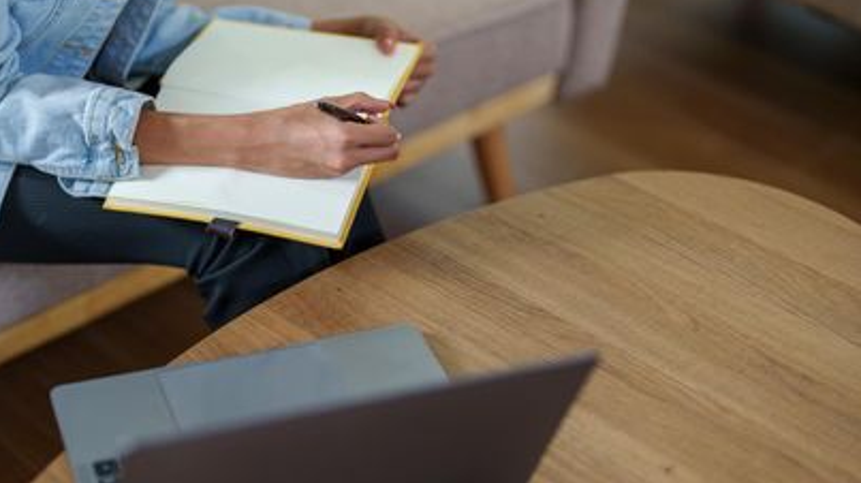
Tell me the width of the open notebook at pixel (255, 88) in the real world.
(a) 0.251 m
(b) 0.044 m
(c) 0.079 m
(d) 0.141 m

(a) 0.251 m

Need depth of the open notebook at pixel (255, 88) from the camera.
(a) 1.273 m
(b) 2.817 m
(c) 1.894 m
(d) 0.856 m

(c) 1.894 m

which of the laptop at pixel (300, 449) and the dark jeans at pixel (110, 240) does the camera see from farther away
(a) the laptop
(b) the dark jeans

(b) the dark jeans

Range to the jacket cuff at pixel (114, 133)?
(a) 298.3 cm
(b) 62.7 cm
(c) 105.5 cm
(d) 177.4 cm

(d) 177.4 cm

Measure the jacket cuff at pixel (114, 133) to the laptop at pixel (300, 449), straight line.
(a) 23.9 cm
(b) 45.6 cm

(b) 45.6 cm

